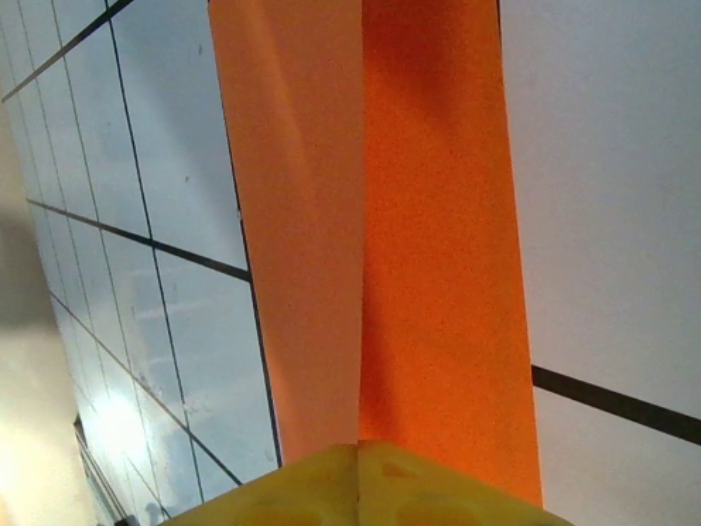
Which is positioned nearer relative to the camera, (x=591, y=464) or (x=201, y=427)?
(x=591, y=464)

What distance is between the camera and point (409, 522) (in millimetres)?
70

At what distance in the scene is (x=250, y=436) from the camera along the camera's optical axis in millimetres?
216

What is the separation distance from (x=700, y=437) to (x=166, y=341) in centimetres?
24.8

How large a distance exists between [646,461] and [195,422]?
22.8 cm

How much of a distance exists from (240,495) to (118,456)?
1.588 ft

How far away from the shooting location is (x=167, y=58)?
195 millimetres

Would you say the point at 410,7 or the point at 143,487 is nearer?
the point at 410,7

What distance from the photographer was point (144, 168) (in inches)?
9.58

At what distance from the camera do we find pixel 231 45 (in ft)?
0.506

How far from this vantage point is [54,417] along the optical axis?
0.703 meters

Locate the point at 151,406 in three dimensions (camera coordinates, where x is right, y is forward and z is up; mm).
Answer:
(-122, 340, -88)

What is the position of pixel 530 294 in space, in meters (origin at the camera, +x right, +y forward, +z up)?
(0.031, 0.095, -0.005)

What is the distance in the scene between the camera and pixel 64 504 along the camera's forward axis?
2.387 feet

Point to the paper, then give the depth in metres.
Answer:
[437,205], 0.104 metres

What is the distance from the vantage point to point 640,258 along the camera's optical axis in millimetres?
78

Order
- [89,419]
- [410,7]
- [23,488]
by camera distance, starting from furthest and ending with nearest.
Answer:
[23,488]
[89,419]
[410,7]

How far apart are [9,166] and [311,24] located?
64.5 centimetres
